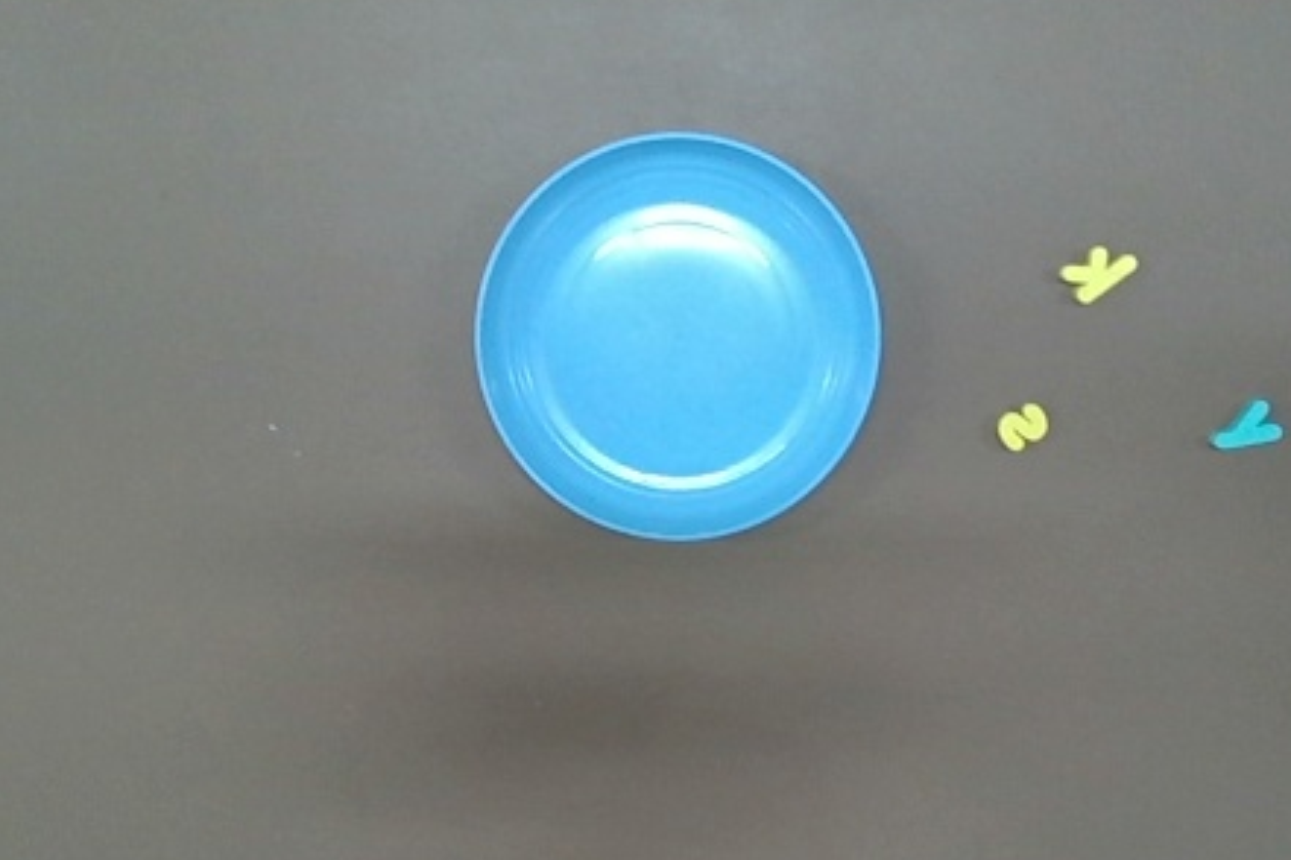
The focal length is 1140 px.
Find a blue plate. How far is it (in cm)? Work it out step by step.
Location: (677, 296)
Opposite edges: (679, 136), (679, 539)
Apparent size = 539 - 136 = 403 px
Actual size ≈ 19.7 cm
Distance = focal length · actual size / apparent size = 1140 · 19.7 / 403 = 55.7 cm
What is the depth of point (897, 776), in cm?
63.2
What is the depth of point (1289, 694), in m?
0.62
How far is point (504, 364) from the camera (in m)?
0.56
